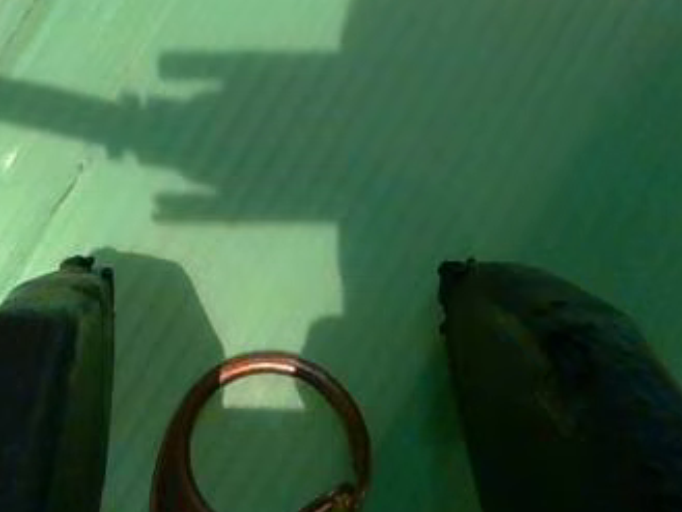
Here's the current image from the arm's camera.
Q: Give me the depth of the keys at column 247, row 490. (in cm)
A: approx. 10.8 cm
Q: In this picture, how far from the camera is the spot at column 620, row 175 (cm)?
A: approx. 12.2 cm
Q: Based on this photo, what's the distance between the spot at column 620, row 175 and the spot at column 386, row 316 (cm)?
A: approx. 3.9 cm
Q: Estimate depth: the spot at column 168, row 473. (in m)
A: approx. 0.106 m
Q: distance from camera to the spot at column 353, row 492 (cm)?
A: approx. 10.9 cm
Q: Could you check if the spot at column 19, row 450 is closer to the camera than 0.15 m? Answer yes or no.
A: yes
